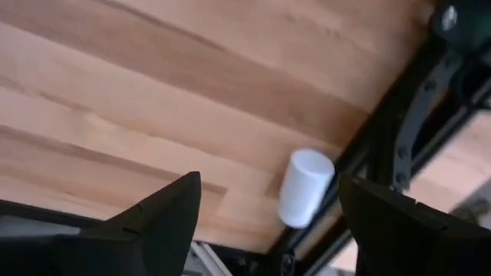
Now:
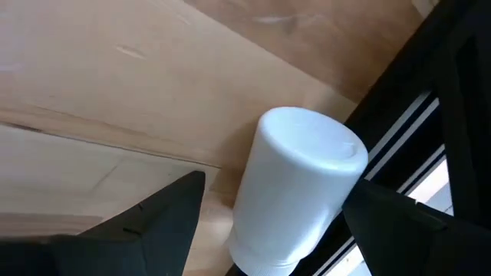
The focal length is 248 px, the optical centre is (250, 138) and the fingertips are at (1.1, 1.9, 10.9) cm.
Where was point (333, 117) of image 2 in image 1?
[326, 155]
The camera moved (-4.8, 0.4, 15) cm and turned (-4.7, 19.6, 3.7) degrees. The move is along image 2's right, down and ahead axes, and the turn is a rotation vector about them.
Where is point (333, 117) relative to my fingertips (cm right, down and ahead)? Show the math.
In image 1: (326, 155)
Lens distortion: small
With the camera's turn undone = (326, 155) rotated by (4.7, -19.6, -3.7) degrees = (239, 132)
Parallax in x = 239 - 333 = -94 px
Pixels from centre = 239 - 250 = -11 px
Depth = (focal length * move right - pixels from centre * move ahead) / parallax = (248 * (-4.8) - (-11) * 15) / (-94) = (-1190.4 - (-165)) / (-94) = -1025.4 / (-94) = 10.9 cm
Right of the camera = (x - centre x) * depth / focal length = (333 - 250) * 10.9 / 248 = 3.6 cm
Down from the camera = (y - centre y) * depth / focal length = (117 - 138) * 10.9 / 248 = -0.9 cm
Offset = (right, down, depth) - fingertips = (3.6, -0.9, 10.9) - (1.1, 1.9, 10.9) = (2.5, -2.8, 0.0) cm
Between the fingers? no
